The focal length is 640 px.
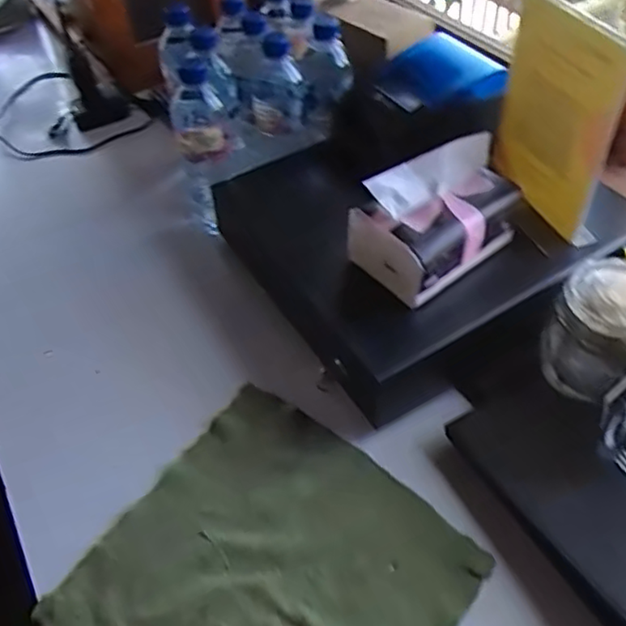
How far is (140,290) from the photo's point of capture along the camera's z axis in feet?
2.633

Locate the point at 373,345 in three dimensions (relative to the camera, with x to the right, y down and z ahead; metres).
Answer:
(0.058, 0.030, 0.623)

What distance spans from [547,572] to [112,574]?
34.8cm

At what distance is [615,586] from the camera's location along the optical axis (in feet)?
1.624

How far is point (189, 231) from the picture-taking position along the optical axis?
826mm

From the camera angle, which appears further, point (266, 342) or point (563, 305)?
point (266, 342)

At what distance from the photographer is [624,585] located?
0.495 m

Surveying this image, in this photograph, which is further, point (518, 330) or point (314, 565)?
point (518, 330)

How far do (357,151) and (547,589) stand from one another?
47.2 centimetres

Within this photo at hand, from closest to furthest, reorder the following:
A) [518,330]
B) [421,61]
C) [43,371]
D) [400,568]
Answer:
[400,568] < [518,330] < [421,61] < [43,371]

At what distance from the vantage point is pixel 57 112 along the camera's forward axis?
101.4 centimetres

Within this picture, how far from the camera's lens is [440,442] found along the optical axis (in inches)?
23.59

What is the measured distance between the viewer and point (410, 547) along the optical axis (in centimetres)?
54.9

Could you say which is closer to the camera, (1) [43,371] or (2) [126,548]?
(2) [126,548]

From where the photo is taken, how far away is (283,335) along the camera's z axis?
0.831 m

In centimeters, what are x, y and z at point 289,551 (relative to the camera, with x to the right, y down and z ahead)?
(-2.0, 19.7, 55.7)

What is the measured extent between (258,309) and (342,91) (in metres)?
0.291

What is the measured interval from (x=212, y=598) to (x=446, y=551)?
19.2 cm

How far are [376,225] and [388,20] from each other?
36.6cm

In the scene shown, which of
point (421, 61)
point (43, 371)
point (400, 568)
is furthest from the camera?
point (43, 371)

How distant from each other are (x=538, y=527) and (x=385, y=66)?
0.505 meters

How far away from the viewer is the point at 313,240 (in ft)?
2.405

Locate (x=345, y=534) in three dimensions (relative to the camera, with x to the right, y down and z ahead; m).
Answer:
(0.027, 0.185, 0.562)
